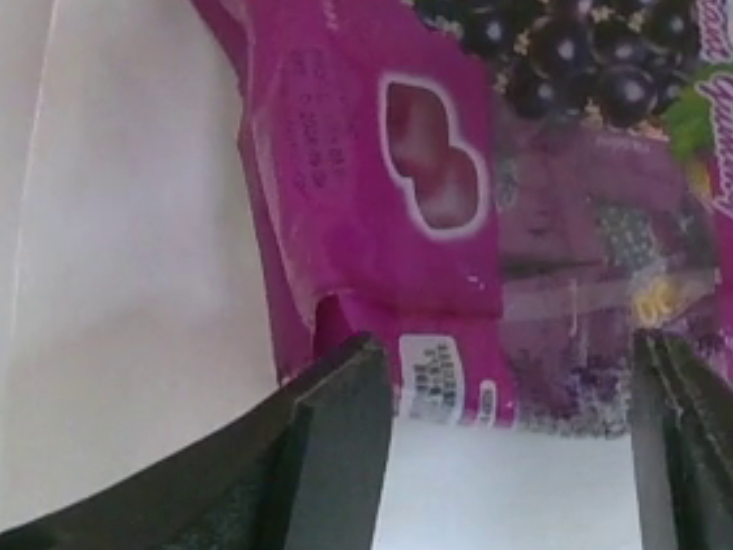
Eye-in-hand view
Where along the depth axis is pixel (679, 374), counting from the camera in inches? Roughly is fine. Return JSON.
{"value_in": 5}
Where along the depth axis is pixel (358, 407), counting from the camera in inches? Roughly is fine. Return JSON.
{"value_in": 5}
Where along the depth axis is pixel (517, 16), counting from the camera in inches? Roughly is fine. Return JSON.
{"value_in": 9}
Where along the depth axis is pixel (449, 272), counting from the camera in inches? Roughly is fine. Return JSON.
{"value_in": 9}
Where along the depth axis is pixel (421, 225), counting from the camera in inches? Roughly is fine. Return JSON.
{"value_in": 9}
